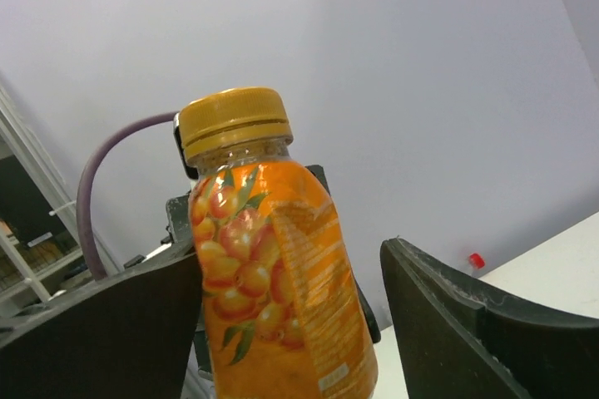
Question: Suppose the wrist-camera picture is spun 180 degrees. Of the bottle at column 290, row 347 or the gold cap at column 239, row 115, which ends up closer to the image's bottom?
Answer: the gold cap

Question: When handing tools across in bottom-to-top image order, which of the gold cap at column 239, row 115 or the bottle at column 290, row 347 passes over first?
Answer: the bottle

